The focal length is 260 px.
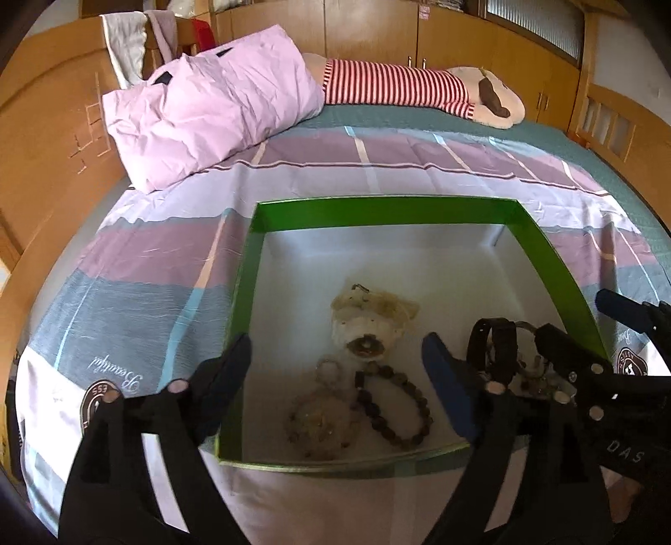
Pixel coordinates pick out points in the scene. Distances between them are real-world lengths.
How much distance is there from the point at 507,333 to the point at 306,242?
0.646ft

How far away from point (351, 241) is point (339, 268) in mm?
30

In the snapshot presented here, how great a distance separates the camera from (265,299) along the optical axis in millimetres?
221

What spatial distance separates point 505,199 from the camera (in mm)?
226

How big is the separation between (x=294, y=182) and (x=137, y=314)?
0.945ft

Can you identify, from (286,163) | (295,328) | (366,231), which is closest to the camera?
(295,328)

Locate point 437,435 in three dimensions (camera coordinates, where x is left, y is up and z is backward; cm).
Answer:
(-7.6, -12.6, -15.1)

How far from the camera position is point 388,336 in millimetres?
175

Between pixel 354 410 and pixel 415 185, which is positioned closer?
pixel 354 410

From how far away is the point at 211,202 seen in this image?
1.159 ft

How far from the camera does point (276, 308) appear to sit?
0.756 ft

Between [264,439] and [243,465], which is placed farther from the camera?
[264,439]

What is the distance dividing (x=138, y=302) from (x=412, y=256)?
31.8 centimetres

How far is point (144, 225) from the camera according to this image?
32.8 centimetres

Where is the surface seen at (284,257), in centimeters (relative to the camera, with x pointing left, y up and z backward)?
(5.3, 0.9, -26.3)

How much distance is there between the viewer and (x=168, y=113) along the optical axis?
382 millimetres

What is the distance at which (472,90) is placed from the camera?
659mm
